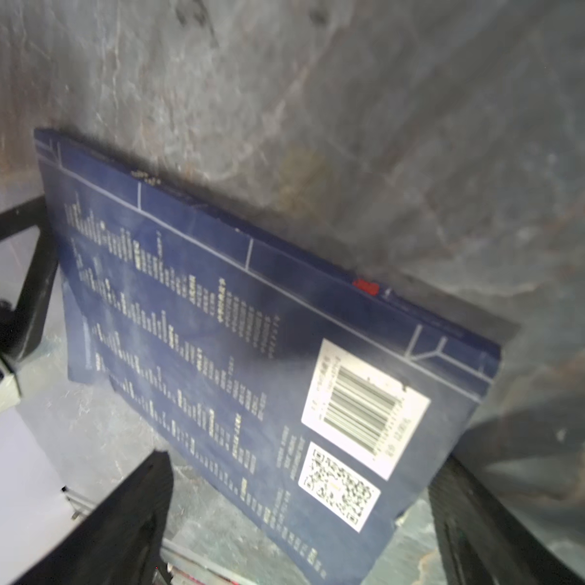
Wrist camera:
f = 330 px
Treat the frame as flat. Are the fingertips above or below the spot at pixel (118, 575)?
Above.
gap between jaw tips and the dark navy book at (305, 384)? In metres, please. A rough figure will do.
Roughly 0.02 m.
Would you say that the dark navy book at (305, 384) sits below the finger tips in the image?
No.
